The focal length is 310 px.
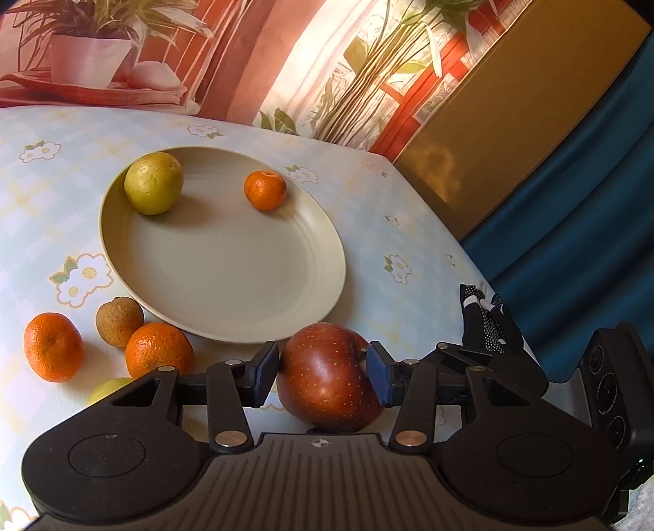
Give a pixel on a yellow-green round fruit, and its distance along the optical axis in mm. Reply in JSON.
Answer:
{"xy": [153, 183], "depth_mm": 180}

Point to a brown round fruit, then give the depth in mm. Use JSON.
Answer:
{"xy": [119, 321], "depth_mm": 134}

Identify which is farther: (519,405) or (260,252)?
(260,252)

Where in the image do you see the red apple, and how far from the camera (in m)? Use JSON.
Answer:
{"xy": [327, 387], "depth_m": 0.131}

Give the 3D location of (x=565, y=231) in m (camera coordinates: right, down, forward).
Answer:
(0.593, -0.110, 0.559)

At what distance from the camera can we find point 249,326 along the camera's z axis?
19.4 cm

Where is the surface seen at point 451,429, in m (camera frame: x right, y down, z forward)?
(0.118, 0.137, 0.232)

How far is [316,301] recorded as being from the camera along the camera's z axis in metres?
0.23

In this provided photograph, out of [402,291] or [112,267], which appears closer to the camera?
[112,267]

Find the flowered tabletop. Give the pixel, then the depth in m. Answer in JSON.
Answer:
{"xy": [408, 294], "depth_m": 0.323}

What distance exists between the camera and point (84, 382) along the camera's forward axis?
0.401 feet

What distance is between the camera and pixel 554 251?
57.9 centimetres

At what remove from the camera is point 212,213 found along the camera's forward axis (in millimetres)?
241

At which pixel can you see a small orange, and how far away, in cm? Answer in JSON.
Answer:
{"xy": [266, 189], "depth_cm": 25.7}

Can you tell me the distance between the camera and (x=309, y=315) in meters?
0.21

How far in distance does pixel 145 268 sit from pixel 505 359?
25.7 cm

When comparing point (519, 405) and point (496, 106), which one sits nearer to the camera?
point (519, 405)

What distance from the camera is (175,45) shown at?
12.30 inches

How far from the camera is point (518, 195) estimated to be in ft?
2.26

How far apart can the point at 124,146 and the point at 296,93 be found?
1.176 ft

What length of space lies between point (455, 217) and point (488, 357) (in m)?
0.71

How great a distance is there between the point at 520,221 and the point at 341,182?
1.890 feet
